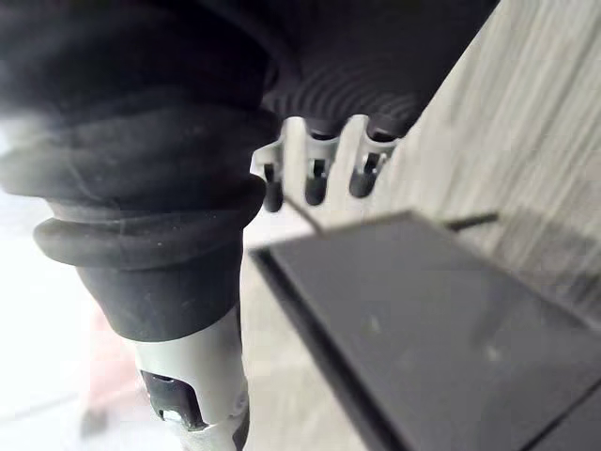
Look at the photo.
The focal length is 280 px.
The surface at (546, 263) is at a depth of 640 millimetres.
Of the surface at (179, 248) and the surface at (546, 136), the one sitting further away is the surface at (546, 136).
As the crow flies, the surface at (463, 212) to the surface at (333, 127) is 825 millimetres.
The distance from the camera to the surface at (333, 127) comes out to 118 millimetres.
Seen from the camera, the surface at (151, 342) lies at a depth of 67 millimetres.
